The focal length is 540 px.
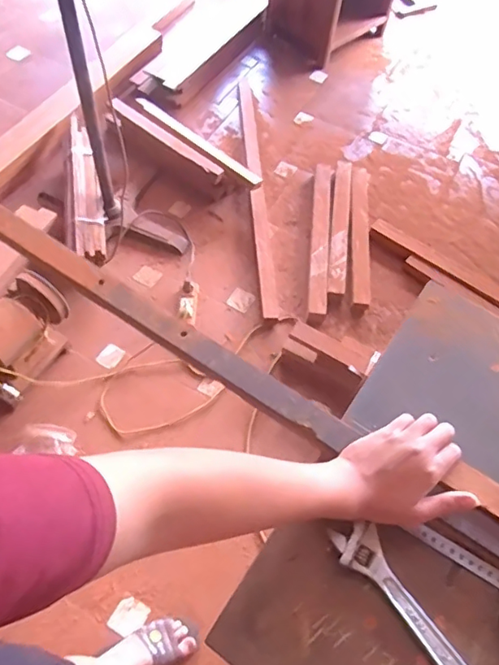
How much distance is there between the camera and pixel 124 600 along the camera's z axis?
4.055 ft

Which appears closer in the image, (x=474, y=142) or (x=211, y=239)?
(x=211, y=239)

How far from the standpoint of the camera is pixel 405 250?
6.014 ft

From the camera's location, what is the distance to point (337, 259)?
5.711ft

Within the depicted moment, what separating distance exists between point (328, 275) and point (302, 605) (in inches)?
51.29

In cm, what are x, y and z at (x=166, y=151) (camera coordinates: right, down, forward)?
(-28.9, -62.8, 185.9)

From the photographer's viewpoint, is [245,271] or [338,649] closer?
[338,649]

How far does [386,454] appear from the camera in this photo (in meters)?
0.524

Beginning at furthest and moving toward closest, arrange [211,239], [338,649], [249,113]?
[249,113]
[211,239]
[338,649]

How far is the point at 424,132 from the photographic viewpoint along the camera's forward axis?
2235 millimetres

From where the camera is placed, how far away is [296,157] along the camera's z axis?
2071 millimetres

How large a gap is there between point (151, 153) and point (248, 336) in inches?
30.08

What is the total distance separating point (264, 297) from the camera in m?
1.660

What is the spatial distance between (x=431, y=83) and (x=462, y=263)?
1.058 m

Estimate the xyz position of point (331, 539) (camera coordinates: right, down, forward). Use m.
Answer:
(0.081, 0.204, 0.528)

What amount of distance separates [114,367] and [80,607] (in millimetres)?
617

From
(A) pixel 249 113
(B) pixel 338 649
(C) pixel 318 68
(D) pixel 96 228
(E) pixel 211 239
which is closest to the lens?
(B) pixel 338 649

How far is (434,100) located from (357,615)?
235.7 cm

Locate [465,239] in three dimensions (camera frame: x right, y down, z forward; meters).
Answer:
(0.774, -0.334, 1.921)

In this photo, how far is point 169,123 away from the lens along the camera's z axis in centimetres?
188.2

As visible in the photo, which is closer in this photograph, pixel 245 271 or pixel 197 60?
pixel 245 271

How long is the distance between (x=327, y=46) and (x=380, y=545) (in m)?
2.357

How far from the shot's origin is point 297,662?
1.554 ft
